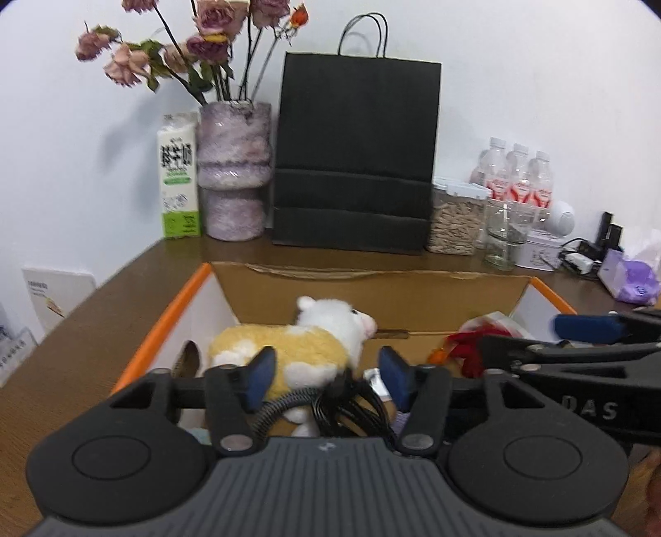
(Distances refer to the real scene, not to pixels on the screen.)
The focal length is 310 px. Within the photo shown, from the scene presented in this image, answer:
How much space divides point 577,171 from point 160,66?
884mm

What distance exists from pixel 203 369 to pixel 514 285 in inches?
11.94

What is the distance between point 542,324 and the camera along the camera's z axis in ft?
0.818

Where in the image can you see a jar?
(455, 219)

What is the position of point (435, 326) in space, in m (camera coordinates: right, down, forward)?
(0.108, 0.051, 0.298)

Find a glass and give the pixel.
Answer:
(506,238)

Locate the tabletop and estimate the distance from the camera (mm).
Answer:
(124, 289), 350 mm

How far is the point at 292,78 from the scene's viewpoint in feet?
1.351

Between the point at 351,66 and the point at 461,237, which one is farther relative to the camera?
the point at 461,237

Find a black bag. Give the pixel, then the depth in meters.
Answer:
(355,165), 0.464 meters

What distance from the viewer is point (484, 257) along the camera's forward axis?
511 mm

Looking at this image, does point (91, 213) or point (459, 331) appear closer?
point (459, 331)

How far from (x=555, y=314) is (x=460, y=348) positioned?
106 millimetres

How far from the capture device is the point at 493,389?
0.079 metres

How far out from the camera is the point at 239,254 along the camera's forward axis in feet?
1.568

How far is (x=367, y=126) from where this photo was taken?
43.8 centimetres

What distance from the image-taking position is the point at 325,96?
423mm

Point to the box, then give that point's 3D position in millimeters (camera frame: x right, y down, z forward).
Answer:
(165, 318), at (-106, 27, 180)

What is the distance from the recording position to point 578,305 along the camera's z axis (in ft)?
1.233

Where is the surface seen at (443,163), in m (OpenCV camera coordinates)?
(0.227, -0.225, 0.556)

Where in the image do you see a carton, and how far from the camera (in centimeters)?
[179,182], 49.2 centimeters

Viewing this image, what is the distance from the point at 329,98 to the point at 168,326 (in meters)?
0.409
